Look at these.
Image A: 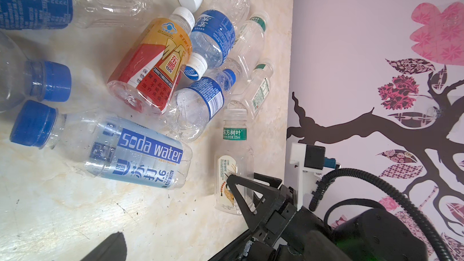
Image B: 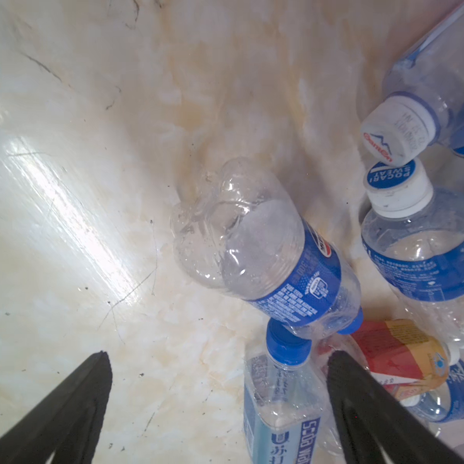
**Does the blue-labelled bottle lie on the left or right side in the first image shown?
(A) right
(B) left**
(B) left

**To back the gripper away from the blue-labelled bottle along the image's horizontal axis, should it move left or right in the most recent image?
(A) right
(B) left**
(B) left

